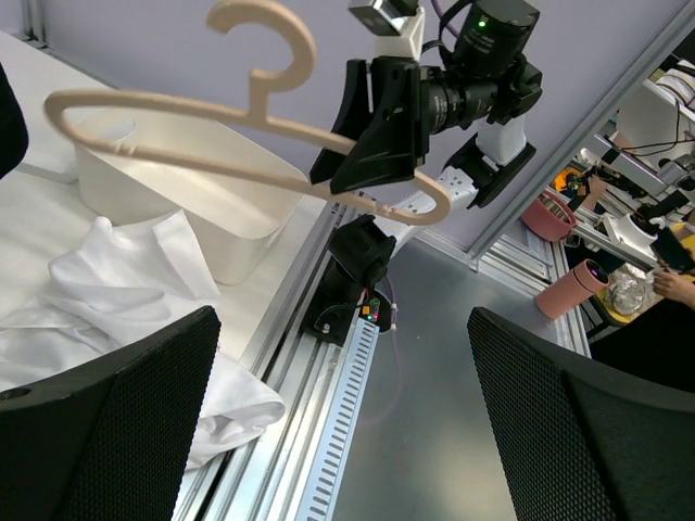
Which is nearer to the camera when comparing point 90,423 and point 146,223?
point 90,423

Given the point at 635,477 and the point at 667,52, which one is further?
the point at 667,52

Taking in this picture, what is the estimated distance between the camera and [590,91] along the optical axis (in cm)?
69.4

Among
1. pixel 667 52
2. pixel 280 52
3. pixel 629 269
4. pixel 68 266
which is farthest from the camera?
pixel 629 269

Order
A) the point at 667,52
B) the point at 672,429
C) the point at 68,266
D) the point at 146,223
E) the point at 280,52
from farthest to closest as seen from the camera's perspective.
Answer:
the point at 280,52
the point at 667,52
the point at 146,223
the point at 68,266
the point at 672,429

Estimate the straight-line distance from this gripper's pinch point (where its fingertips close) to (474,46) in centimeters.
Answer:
33.0

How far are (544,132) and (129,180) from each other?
675 mm

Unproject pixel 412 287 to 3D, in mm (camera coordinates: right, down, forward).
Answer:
(117, 42, 791)

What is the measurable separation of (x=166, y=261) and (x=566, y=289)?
2.478ft

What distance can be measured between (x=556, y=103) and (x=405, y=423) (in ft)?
1.915

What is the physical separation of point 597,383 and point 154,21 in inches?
38.30

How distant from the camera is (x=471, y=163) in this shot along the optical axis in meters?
0.604

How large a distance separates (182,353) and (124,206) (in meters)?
0.519

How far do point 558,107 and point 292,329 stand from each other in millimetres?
582

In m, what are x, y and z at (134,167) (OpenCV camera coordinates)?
(-0.354, -0.159, 0.692)

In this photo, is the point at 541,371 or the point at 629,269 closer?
the point at 541,371

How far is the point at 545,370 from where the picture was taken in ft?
0.307

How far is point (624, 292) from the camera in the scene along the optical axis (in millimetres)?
1796

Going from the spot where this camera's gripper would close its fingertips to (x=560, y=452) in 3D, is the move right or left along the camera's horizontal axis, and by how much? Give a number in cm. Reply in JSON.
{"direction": "right", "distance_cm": 4.6}

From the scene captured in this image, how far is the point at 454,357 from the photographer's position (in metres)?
0.712

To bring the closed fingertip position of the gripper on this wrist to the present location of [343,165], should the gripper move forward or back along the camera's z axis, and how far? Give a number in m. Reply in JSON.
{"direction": "forward", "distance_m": 0.220}

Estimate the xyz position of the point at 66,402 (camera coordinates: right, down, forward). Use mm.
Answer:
(-48, 23, 71)

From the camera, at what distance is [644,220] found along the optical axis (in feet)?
4.131

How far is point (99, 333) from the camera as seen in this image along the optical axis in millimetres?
460

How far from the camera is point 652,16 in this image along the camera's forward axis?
61.6 centimetres

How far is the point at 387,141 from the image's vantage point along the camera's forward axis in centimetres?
37.1

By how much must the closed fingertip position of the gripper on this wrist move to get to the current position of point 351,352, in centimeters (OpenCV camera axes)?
(0.5, 11.2, 48.4)
